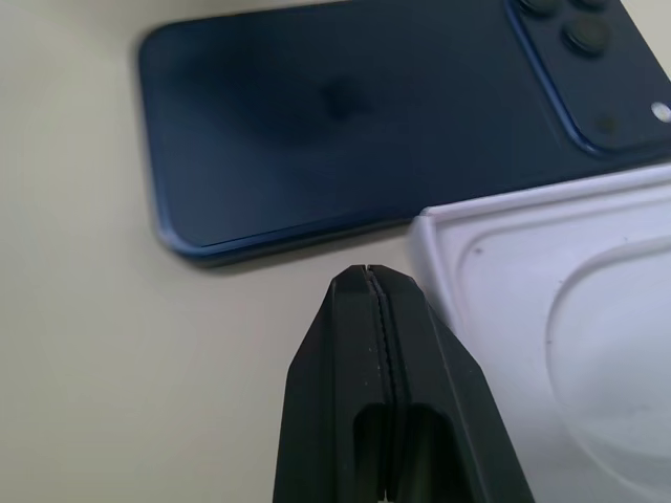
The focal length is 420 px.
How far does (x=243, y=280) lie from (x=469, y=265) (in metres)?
0.07

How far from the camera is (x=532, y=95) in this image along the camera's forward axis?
0.492 feet

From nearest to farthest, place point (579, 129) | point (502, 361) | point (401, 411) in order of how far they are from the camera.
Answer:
point (401, 411) → point (502, 361) → point (579, 129)

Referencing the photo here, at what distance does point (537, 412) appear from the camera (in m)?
0.08

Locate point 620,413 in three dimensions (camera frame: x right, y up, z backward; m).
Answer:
(0.062, -0.035, -0.088)

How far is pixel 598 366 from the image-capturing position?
0.09 meters

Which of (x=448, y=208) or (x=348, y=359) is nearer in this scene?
(x=348, y=359)

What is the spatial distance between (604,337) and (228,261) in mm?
101

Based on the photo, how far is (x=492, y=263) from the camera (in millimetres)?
91

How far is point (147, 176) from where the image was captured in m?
0.13

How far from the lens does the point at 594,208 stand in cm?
10.2

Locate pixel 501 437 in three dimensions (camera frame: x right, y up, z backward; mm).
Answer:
(23, -25, -55)

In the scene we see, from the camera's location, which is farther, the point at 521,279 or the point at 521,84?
the point at 521,84

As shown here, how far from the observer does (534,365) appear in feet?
0.29

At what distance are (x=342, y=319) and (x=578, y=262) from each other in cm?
6.5

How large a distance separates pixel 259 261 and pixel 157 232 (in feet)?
0.10

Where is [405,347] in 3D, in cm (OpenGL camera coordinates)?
(1.2, -1.5, -6.4)

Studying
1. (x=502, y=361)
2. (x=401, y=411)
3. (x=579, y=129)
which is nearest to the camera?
(x=401, y=411)

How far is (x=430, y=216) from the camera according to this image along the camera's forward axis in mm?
99

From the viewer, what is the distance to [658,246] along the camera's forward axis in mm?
100

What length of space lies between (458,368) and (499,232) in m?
0.04

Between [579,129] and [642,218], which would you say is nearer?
[642,218]
